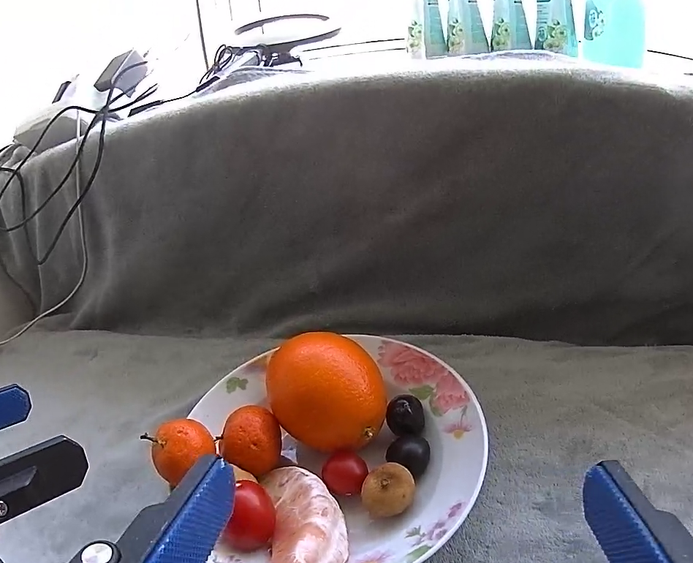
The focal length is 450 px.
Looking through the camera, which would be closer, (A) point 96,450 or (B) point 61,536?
(B) point 61,536

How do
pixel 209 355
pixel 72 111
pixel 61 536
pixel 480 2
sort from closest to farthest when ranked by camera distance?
pixel 61 536 → pixel 209 355 → pixel 72 111 → pixel 480 2

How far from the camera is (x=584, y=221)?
10.90 inches

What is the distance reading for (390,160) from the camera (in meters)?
0.300

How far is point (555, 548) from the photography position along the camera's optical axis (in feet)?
0.571

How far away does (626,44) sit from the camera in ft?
1.410

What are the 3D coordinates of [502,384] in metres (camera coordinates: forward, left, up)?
(0.278, -0.102, -0.067)

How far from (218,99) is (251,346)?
19.6 cm

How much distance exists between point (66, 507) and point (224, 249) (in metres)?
0.241

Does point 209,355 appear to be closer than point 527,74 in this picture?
No

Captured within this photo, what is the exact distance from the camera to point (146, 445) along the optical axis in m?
0.284

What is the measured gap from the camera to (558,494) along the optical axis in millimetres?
201

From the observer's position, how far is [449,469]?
0.211 metres

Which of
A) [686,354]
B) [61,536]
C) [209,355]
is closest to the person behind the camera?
[61,536]

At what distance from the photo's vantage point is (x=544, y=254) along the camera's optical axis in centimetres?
29.8

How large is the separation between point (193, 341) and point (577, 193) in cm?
33.0

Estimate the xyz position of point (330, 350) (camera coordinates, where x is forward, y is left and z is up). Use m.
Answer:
(0.240, 0.009, -0.037)

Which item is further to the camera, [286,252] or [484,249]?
[286,252]

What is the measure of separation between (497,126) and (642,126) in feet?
0.318

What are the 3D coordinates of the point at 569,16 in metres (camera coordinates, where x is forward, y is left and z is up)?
(0.496, -0.291, 0.384)

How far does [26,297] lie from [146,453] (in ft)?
1.285

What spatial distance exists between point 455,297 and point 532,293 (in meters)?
0.059

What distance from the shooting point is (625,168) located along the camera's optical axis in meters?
0.249
